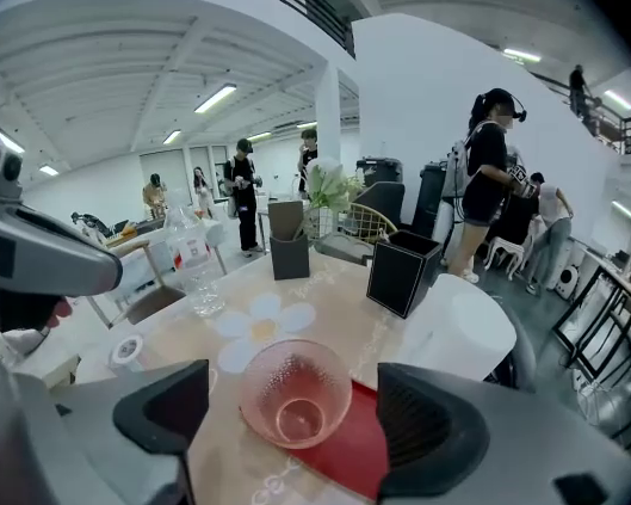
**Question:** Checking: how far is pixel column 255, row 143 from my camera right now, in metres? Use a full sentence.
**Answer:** The camera sees pixel column 255, row 143 at a depth of 4.80 meters.

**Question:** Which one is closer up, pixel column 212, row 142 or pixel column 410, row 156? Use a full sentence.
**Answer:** In the depth comparison of pixel column 212, row 142 and pixel column 410, row 156, the closer one is pixel column 410, row 156.

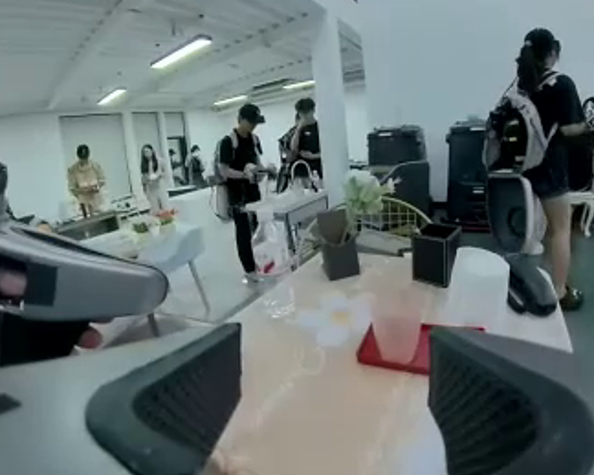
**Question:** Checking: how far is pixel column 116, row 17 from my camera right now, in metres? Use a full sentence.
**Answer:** The camera sees pixel column 116, row 17 at a depth of 1.88 meters.

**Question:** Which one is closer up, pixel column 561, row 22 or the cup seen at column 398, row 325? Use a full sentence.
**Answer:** In the depth comparison of pixel column 561, row 22 and the cup seen at column 398, row 325, the closer one is the cup seen at column 398, row 325.

